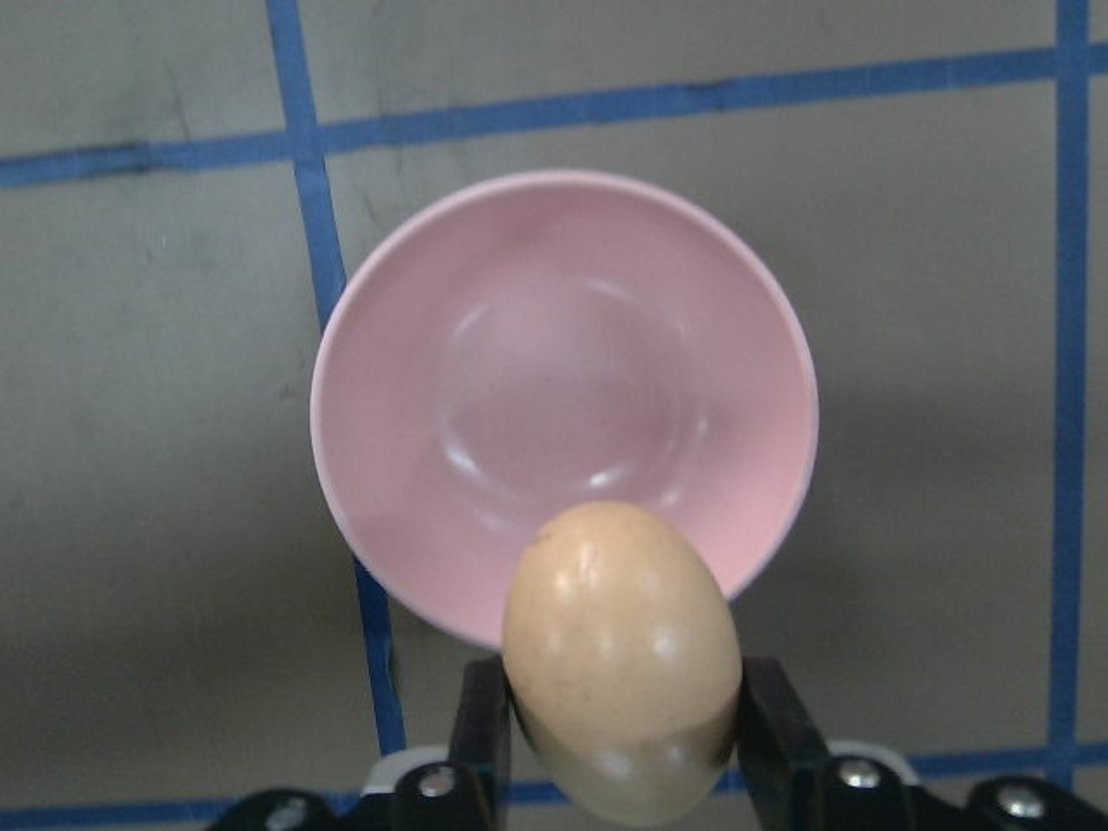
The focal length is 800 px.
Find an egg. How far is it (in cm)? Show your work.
Position in the image: (620, 639)
Opposite edges: (504, 663), (740, 663)
Apparent size = 740 - 504 = 236 px
Actual size ≈ 4.2 cm
Depth = focal length · actual size / apparent size = 800 · 4.2 / 236 = 14.2 cm
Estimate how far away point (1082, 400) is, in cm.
28.7
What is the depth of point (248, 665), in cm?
31.0
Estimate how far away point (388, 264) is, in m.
0.246
